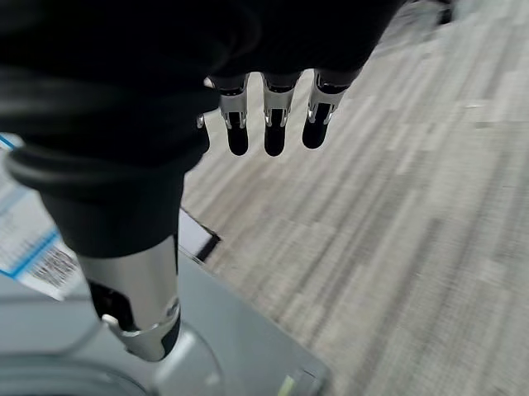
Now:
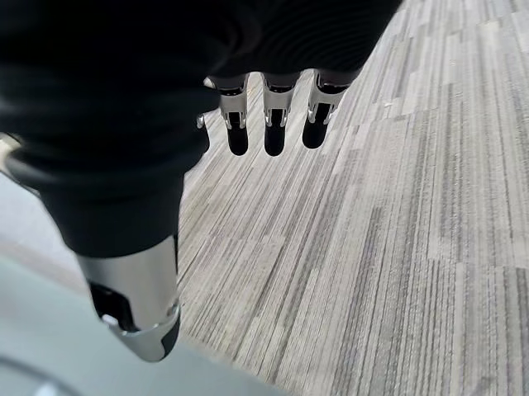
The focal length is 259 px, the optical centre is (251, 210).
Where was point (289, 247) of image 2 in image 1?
[337, 239]
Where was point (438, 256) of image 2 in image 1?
[488, 279]
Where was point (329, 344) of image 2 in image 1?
[364, 332]
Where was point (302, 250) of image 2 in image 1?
[350, 243]
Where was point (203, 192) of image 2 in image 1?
[258, 166]
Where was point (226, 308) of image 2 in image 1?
[272, 280]
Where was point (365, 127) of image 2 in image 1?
[440, 127]
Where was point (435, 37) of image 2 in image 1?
out of view
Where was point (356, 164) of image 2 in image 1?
[423, 167]
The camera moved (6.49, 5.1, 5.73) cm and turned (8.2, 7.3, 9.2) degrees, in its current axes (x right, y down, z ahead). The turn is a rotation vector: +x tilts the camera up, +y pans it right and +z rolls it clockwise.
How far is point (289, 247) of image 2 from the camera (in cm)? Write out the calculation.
Same point in image 1: (337, 239)
Lens distortion: small
Without the rotation = (337, 239) rotated by (-8.2, -7.3, -9.2) degrees = (310, 264)
Disparity in x = 310 - 289 = 21 px
Pixels from centre = 310 - 251 = 59 px
Depth = (focal length * move right - pixels from centre * move ahead) / disparity = (259 * 6.49 - 59 * 5.73) / 21 = (1680.91 - 338.07) / 21 = 1342.84 / 21 = 63.9 cm
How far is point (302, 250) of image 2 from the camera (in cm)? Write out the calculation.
Same point in image 1: (350, 243)
Lens distortion: small
Without the rotation = (350, 243) rotated by (-8.2, -7.3, -9.2) degrees = (323, 266)
Disparity in x = 323 - 302 = 21 px
Pixels from centre = 323 - 251 = 72 px
Depth = (focal length * move right - pixels from centre * move ahead) / disparity = (259 * 6.49 - 72 * 5.73) / 21 = (1680.91 - 412.56) / 21 = 1268.35 / 21 = 60.4 cm
